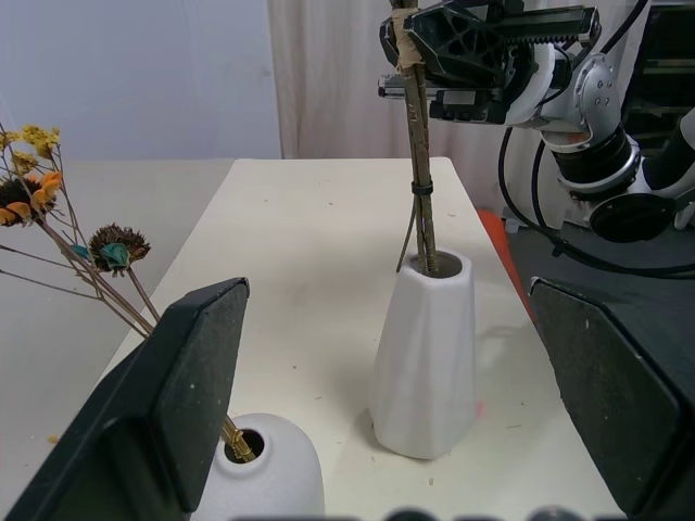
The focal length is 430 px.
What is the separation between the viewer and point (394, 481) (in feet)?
0.940

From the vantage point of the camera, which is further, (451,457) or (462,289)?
(451,457)

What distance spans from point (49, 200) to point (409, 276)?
7.08 inches

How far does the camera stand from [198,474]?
0.072 metres

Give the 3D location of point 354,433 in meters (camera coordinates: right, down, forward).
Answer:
(0.004, 0.126, 0.316)

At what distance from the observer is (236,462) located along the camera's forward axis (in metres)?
0.209

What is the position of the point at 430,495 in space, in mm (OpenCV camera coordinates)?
(53, 152, 279)

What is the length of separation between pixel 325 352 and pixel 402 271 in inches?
6.31

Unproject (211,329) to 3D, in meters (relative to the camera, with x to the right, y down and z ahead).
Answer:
(-0.025, 0.012, 0.078)

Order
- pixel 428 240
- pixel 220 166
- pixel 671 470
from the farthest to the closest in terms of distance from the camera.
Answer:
pixel 220 166, pixel 428 240, pixel 671 470

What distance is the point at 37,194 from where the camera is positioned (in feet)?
0.596

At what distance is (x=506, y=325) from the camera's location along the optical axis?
403 millimetres

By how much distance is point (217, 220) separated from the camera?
58.3cm

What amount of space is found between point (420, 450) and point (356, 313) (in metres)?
0.157

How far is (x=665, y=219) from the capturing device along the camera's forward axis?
1.187 feet

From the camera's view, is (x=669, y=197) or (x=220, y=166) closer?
(x=669, y=197)

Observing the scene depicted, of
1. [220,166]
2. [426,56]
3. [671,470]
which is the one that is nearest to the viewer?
[671,470]

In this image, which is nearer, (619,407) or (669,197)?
(619,407)

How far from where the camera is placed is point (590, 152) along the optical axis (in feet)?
1.114

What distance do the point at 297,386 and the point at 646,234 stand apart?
32.8 cm

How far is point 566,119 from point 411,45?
0.193 metres

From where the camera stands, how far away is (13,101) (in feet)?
2.558

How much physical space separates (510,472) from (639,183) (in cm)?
25.7
